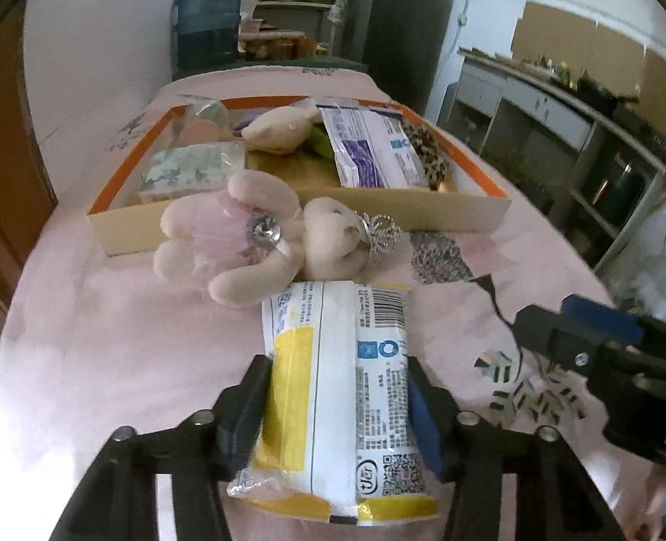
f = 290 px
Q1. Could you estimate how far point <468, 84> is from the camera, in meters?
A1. approximately 1.177 m

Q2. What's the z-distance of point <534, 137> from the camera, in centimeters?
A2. approximately 115.4 cm

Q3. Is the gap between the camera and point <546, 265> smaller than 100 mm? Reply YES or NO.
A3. NO

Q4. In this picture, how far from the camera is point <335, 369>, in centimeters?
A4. approximately 10.1 cm

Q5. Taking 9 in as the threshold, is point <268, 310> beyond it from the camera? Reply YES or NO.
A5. NO

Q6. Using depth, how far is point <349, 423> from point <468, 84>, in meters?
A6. approximately 1.687 m

